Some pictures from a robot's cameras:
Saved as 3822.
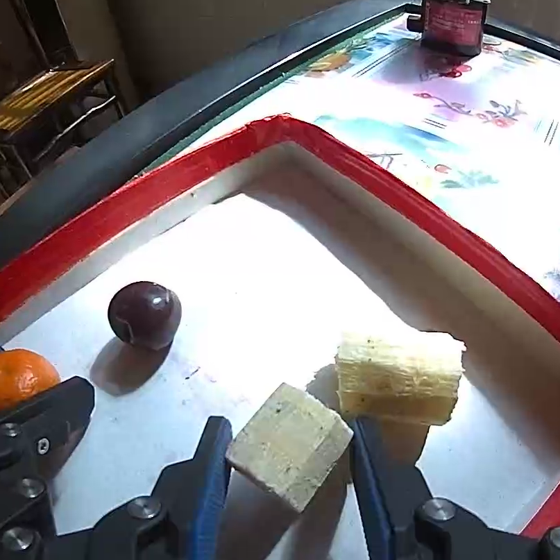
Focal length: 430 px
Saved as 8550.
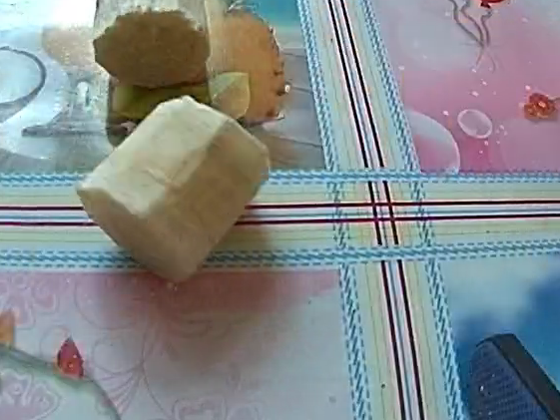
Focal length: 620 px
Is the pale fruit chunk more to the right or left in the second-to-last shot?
right
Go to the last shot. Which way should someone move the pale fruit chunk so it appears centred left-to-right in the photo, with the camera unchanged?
right
